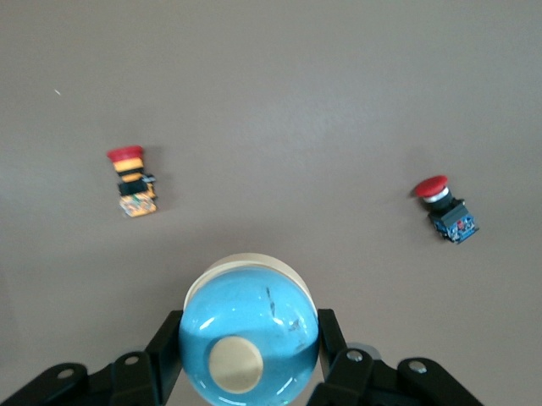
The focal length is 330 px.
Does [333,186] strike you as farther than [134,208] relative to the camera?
Yes

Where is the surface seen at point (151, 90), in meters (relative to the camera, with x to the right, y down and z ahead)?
(-0.142, -0.134, 0.382)

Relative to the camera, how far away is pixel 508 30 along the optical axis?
0.388 meters

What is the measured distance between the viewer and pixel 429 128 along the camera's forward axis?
1.300 feet

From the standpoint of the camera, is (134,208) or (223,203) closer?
(134,208)

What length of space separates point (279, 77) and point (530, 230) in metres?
0.370

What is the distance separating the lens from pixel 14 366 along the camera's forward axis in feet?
1.331

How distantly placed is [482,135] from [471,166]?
3.9 centimetres

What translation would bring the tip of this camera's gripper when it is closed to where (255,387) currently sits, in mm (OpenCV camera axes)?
(4, 8, -43)

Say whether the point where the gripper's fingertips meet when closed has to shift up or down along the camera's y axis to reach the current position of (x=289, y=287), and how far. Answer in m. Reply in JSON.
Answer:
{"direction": "up", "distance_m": 0.026}

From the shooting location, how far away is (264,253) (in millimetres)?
404

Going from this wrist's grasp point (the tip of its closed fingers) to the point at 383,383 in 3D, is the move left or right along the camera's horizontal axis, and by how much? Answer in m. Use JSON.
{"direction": "right", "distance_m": 0.046}

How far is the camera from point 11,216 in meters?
0.389

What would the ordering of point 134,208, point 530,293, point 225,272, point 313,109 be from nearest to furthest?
1. point 225,272
2. point 134,208
3. point 313,109
4. point 530,293

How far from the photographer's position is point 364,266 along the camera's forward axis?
409 mm

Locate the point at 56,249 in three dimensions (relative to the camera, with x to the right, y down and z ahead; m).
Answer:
(-0.263, 0.054, 0.395)

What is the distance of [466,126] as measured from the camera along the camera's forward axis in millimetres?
397

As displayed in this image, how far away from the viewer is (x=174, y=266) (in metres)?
0.401

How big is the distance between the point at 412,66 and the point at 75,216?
44.2 cm

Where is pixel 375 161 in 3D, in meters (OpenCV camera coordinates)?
(0.125, -0.052, 0.398)

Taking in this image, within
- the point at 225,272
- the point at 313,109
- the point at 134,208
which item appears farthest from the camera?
the point at 313,109

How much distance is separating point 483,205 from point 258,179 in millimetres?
283

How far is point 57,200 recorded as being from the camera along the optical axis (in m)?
0.389

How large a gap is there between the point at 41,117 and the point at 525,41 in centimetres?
58.1

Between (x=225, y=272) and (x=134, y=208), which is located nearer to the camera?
(x=225, y=272)

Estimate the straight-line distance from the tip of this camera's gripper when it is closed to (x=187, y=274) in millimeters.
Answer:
258

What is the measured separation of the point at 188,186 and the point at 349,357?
31.8 centimetres
